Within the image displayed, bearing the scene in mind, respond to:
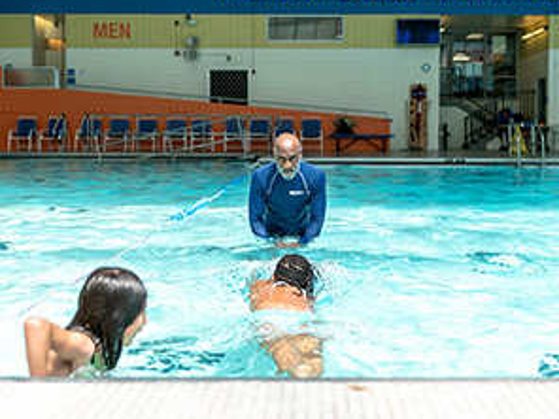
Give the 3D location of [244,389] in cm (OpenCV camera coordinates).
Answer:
(-6, 33, 147)

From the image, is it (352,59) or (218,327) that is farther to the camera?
(352,59)

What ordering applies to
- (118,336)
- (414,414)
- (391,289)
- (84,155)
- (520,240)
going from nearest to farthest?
(414,414), (118,336), (391,289), (520,240), (84,155)

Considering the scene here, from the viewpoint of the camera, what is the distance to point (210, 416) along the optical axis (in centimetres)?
134

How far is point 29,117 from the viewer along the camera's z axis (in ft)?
57.8

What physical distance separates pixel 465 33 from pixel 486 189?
13.5 metres

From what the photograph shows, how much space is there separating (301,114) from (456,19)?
622 cm

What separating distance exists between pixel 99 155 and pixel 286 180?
1133cm

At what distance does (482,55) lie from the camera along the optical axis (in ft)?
76.7

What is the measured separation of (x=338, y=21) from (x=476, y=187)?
30.1ft

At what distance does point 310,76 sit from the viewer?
18.8 m

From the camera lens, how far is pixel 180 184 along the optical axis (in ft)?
36.8

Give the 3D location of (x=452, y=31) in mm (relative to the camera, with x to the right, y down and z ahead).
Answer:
(5175, -5344, 22816)

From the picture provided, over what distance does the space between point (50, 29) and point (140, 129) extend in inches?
227

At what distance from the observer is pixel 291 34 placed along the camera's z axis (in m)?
18.8

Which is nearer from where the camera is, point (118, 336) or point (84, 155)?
point (118, 336)

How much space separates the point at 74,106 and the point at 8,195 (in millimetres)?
8598

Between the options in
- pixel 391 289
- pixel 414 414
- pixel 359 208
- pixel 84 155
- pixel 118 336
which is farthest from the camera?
pixel 84 155

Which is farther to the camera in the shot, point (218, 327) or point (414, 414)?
point (218, 327)

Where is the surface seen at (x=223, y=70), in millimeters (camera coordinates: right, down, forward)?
(-1356, -3394, 18864)

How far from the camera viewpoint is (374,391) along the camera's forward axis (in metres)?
1.46

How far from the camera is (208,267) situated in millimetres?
5552

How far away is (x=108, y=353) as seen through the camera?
7.61 ft
